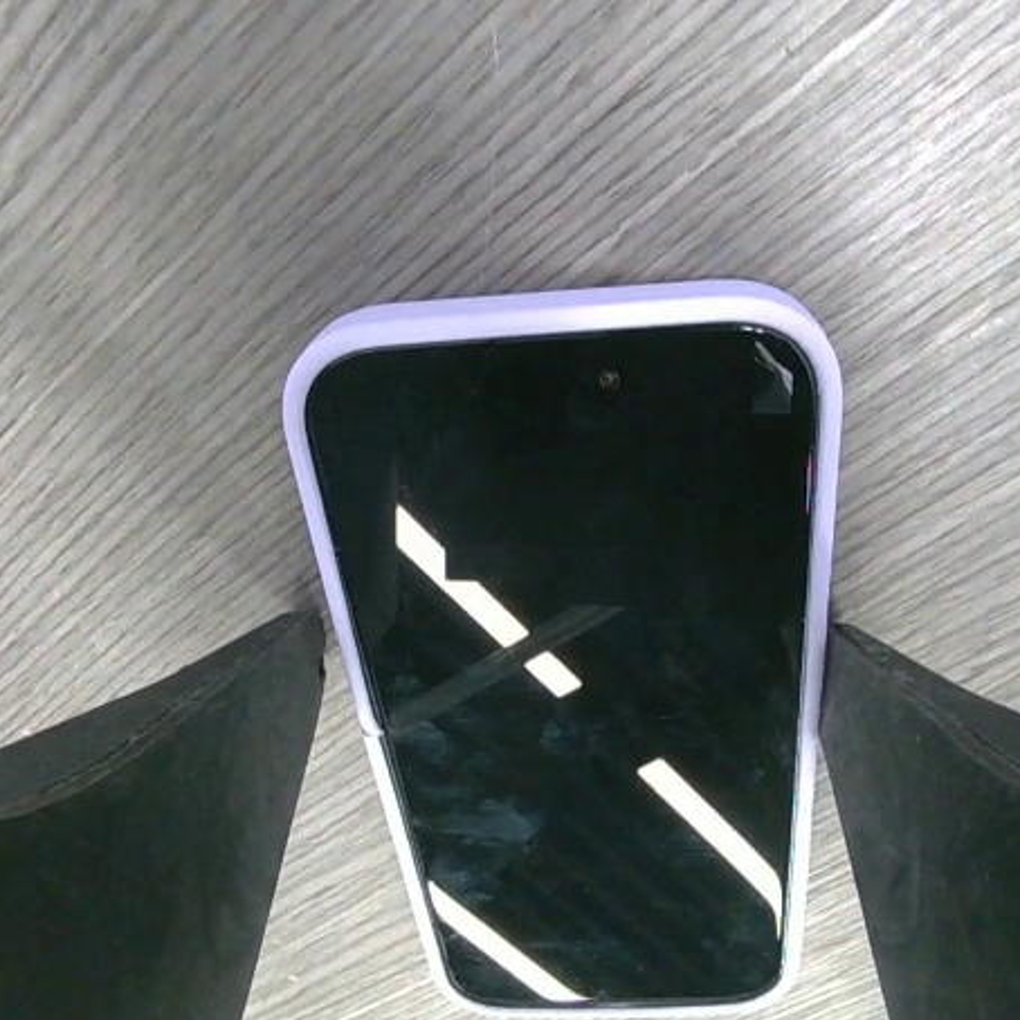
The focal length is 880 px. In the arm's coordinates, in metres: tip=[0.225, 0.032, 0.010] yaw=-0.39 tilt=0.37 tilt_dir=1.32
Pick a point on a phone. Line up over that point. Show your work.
Phone: pixel (565, 652)
Spot straight below the gripper: (562, 644)
Offset right in the image ≈ 0.001 m
Offset up in the image ≈ 0.004 m
Image right, in the arm's axes = (cos(yaw), sin(yaw)) = (cos(-0.39), sin(-0.39)) = (0.925, -0.380)
Image up, in the arm's axes = (-sin(yaw), cos(yaw)) = (0.380, 0.925)
Move = offset right × image right + offset up × image up = 0.001 × (0.925, -0.380) + 0.004 × (0.380, 0.925) = (0.002, 0.003) m
Goal = tip + move = (0.225, 0.032) + (0.002, 0.003) = (0.227, 0.035) m
Distance to move = √(0.002² + 0.003²) = 0.004 m
Lined up before the move (within 0.02 m)? 0.004 < 0.02, so yes
